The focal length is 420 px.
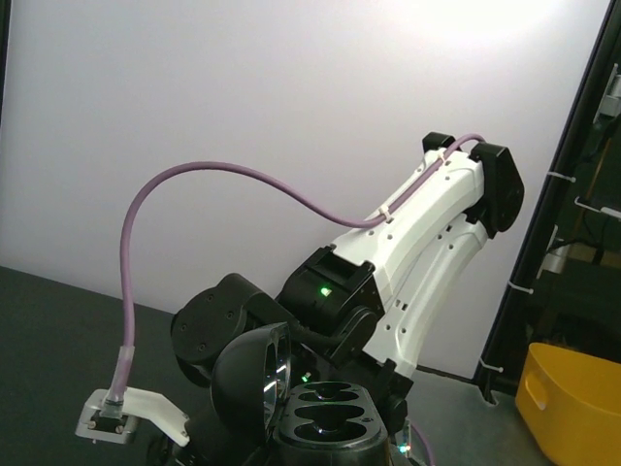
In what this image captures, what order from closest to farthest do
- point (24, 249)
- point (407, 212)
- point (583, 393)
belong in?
point (407, 212) < point (583, 393) < point (24, 249)

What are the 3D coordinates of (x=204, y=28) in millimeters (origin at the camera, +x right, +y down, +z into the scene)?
(-176, -339, 709)

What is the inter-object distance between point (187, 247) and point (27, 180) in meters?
0.319

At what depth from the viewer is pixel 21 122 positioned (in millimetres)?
773

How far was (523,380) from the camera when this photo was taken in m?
0.687

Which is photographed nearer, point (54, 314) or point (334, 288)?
point (334, 288)

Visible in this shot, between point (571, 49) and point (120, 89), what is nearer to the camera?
point (571, 49)

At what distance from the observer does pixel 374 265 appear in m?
0.355

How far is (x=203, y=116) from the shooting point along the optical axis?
0.734 m

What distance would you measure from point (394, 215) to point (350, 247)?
0.054 m

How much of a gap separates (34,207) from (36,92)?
0.670 ft

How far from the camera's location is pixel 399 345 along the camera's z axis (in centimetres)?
44.8

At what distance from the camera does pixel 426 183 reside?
16.24 inches

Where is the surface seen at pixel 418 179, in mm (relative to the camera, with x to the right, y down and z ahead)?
(108, -53, 416)

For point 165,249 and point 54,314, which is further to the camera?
point 165,249

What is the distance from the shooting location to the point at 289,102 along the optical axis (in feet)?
2.346

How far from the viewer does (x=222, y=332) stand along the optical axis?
275 mm

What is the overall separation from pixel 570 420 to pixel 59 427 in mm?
641

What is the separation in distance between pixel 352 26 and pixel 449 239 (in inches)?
16.39

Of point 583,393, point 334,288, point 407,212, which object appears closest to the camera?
point 334,288

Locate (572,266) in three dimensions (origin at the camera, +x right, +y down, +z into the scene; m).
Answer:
(0.467, 0.060, 0.726)

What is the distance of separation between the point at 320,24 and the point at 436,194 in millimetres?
430

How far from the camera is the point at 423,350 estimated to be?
790 millimetres
